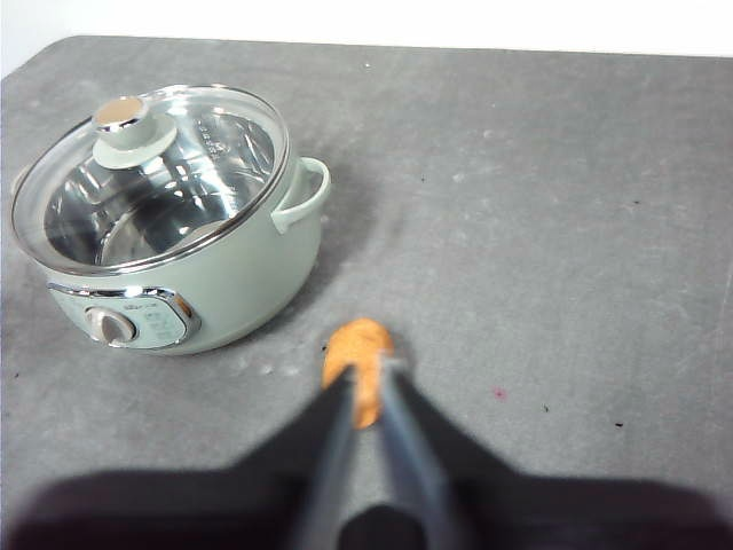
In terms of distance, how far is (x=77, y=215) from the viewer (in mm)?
485

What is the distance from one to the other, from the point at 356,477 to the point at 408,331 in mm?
134

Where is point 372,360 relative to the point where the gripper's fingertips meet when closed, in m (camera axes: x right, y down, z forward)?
(-0.003, 0.038, 0.276)

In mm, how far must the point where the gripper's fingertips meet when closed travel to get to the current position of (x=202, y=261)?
302

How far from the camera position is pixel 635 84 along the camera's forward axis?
64.1 cm

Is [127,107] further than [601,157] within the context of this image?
No

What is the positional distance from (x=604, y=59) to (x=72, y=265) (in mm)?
663

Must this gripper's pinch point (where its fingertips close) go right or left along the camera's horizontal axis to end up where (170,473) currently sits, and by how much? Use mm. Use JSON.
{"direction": "left", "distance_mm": 24}

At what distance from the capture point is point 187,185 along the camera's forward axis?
1.794ft

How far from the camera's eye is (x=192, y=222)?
22.08 inches

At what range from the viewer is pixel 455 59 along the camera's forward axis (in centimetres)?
73.7

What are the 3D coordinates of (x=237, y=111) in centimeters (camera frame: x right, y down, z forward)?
(-12.9, -15.2, 48.5)

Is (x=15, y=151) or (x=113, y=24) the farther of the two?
(x=113, y=24)

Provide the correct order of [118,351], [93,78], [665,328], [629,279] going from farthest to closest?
1. [93,78]
2. [118,351]
3. [629,279]
4. [665,328]

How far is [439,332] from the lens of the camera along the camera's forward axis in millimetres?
463

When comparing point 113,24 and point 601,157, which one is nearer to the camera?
point 601,157

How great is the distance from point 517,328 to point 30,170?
454 millimetres

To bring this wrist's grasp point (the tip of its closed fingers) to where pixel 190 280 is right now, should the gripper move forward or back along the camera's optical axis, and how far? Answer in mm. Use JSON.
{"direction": "forward", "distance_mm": 273}

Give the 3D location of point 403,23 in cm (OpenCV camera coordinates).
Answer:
(4.1, -36.3, 75.2)

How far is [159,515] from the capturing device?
0.171 ft

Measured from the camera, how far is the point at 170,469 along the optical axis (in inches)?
16.48

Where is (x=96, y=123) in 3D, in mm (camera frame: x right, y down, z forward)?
(-215, -116, 400)

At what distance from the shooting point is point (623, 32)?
66.2 cm

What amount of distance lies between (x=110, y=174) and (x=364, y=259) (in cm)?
26.1

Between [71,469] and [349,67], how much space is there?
613 mm

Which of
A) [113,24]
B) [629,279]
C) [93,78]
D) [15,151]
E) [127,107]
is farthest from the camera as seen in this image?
[113,24]

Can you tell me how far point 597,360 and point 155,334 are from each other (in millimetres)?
360
